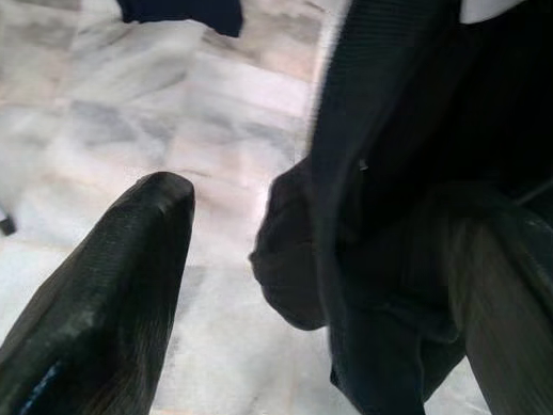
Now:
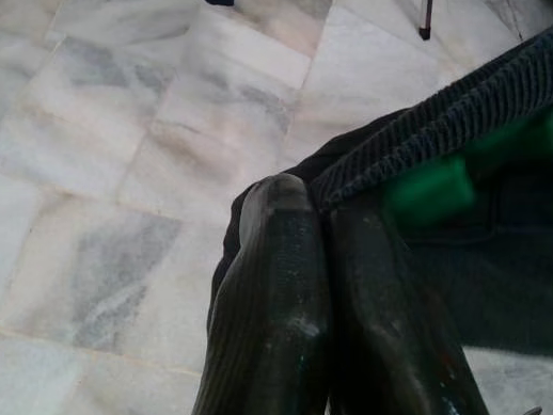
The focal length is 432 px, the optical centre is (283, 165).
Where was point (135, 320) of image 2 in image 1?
[171, 371]
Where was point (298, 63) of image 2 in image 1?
[297, 91]
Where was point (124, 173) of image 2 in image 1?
hidden
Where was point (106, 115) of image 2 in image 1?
[119, 172]
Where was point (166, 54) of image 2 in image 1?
[168, 103]
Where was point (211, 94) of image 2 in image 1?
[217, 135]
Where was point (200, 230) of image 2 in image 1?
[223, 273]
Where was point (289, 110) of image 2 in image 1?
[294, 139]
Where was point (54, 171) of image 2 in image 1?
[77, 234]
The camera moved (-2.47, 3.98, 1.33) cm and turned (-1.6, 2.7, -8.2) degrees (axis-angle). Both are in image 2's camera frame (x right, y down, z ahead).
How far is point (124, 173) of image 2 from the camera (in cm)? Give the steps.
Match in image 1: hidden, so can't triangulate
Depth by eye ≈ 82.6 cm
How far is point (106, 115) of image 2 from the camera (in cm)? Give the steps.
Match in image 1: (119, 172)
Lens distortion: small
Without the rotation = (119, 172) rotated by (1.6, -2.7, 8.2) degrees = (97, 135)
Shift in y = 135 - 115 = 20 px
Pixels from centre = 135 - 165 = -30 px
Depth = (focal length · move down - pixels from centre · move ahead) / shift = (432 · 3.98 - (-30) · 1.33) / 20 = (1719.36 - (-39.9)) / 20 = 1759.26 / 20 = 88.0 cm
